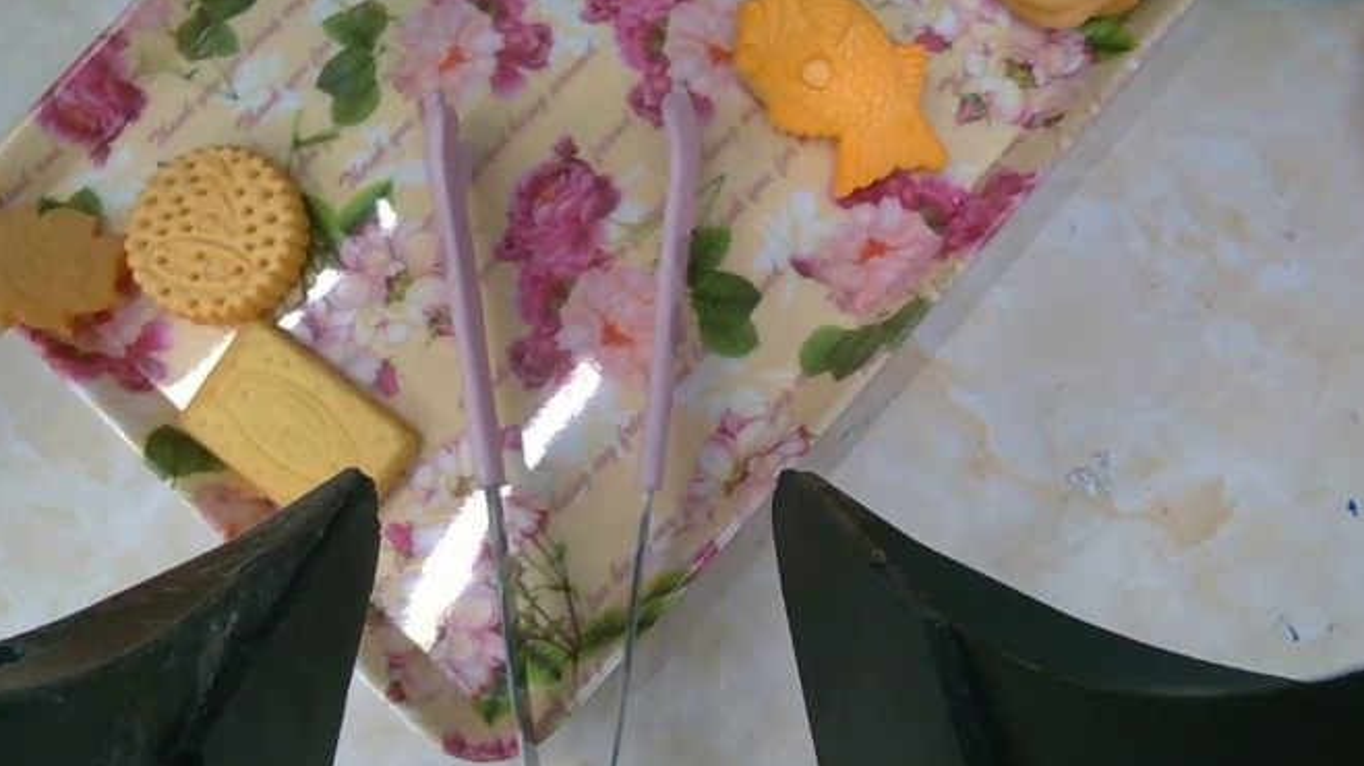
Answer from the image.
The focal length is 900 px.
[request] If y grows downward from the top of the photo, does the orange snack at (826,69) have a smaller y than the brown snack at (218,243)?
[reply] yes
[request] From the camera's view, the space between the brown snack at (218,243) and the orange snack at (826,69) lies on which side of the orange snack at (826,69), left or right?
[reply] left
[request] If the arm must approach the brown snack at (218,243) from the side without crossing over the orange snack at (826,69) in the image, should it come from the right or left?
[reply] left
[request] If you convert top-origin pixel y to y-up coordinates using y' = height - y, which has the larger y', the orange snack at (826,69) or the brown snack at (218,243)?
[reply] the orange snack
